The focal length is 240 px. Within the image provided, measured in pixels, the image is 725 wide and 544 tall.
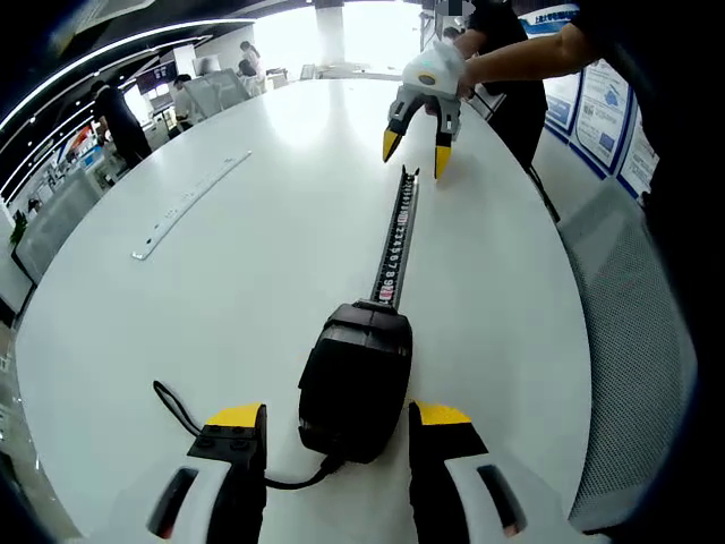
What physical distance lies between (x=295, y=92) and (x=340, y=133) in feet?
2.610

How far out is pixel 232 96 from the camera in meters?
1.005

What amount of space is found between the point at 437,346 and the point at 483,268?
0.107m

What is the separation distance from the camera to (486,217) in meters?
0.275

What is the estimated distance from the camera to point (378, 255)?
237mm

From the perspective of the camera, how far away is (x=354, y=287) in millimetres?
216

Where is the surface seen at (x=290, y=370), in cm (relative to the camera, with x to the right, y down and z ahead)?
(-4.7, 6.4, 17.4)

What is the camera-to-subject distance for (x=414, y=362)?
17.5 centimetres

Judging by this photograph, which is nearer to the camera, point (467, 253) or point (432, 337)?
point (432, 337)

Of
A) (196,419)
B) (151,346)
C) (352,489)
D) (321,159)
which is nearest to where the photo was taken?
(352,489)

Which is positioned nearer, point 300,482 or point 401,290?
point 300,482

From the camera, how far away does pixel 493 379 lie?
0.162m

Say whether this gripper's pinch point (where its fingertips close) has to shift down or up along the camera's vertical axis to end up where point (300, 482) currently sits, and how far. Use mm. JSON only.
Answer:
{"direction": "down", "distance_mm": 77}

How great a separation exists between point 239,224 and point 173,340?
160 millimetres

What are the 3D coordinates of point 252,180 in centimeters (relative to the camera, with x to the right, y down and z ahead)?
(-15.8, -17.0, 33.5)

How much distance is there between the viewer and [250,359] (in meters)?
0.178

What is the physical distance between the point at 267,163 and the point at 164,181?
282 millimetres

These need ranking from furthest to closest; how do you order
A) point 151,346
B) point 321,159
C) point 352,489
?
point 321,159 > point 151,346 > point 352,489

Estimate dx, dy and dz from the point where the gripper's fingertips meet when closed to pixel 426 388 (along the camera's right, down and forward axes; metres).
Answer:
(0.053, 0.017, 0.048)

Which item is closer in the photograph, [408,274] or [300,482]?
[300,482]

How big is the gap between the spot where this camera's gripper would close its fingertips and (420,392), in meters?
0.070

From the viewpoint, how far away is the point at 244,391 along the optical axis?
163 millimetres

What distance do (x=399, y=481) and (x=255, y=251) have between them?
251mm

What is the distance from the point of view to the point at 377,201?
11.36 inches

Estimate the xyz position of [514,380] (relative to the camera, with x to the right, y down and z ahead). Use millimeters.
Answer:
(139, 79, 159)

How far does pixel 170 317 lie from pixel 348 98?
2.952 ft

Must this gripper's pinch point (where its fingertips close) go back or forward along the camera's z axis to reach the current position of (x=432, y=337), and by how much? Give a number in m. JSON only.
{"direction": "forward", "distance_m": 0.071}
